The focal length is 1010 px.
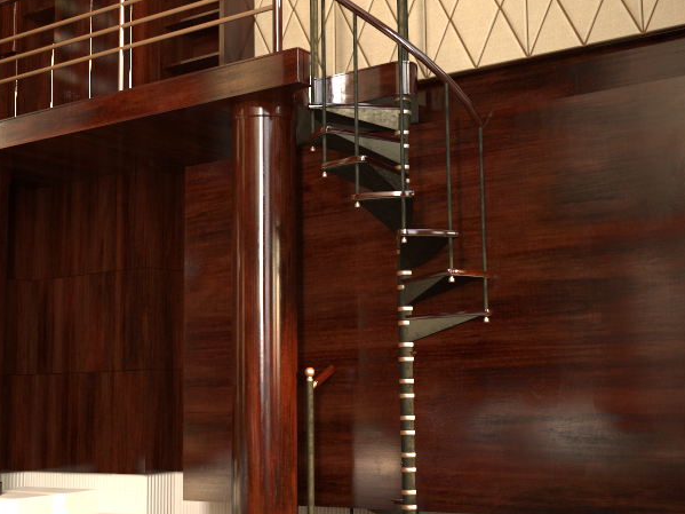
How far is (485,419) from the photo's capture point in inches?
174

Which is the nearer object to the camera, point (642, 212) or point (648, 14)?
point (642, 212)

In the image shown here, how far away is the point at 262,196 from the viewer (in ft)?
15.8

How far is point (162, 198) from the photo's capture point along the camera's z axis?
20.8 ft

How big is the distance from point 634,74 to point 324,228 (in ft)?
5.55

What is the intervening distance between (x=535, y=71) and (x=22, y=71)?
136 inches

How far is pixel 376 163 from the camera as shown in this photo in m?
4.51

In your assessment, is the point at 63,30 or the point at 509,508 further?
the point at 63,30

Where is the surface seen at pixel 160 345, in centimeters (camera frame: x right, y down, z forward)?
(-109, 53, 622)

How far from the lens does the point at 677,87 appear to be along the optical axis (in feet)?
13.3

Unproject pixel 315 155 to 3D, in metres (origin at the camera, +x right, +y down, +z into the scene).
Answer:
(-0.13, -0.51, 5.12)

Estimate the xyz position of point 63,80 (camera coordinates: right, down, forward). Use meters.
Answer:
(-1.73, -1.10, 6.52)

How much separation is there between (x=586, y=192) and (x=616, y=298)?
471 millimetres

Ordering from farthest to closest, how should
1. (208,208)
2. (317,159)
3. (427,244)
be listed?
(208,208) > (317,159) > (427,244)

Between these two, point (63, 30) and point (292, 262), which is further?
point (63, 30)

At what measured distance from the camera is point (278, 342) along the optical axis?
4.75 metres

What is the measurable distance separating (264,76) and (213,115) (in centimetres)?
52

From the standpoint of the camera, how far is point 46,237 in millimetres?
6757

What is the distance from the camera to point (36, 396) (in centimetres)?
666

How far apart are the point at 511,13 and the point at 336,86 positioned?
1.00 meters

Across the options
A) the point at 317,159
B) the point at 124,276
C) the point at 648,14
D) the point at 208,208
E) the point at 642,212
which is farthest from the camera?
the point at 124,276

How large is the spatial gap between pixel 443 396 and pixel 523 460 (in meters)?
0.48

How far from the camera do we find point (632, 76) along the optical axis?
191 inches
